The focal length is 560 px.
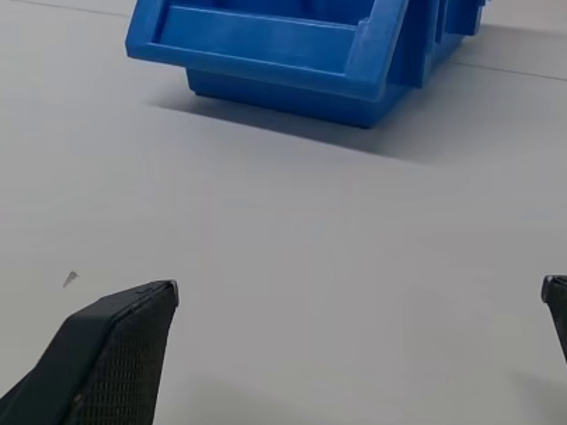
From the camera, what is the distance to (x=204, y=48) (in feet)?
0.77

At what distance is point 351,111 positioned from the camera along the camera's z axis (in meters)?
0.23

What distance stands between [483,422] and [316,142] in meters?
0.14

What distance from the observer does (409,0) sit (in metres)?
0.23

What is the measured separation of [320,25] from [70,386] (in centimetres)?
18.0

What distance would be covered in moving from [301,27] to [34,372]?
0.18 metres

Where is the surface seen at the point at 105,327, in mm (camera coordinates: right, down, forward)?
(-24, 16, 74)

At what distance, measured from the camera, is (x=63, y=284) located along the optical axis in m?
0.16

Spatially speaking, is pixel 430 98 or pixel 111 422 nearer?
pixel 111 422

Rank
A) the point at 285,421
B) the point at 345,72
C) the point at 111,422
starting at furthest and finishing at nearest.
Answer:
the point at 345,72 → the point at 285,421 → the point at 111,422

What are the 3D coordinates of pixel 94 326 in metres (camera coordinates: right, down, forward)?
(-0.025, 0.015, 0.074)

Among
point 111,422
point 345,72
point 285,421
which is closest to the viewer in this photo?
point 111,422

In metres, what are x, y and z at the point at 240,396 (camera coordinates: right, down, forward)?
(-0.009, 0.040, 0.117)

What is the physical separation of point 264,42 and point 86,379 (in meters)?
0.18

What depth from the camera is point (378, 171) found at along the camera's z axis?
0.21 m

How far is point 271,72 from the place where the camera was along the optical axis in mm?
222

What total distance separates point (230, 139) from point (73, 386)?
183 mm

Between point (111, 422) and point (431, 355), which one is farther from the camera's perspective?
point (431, 355)

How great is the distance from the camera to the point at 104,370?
68 millimetres

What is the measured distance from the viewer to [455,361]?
12.7cm

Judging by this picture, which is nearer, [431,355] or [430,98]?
[431,355]

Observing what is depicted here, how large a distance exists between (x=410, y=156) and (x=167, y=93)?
130 millimetres

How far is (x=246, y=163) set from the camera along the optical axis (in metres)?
0.22
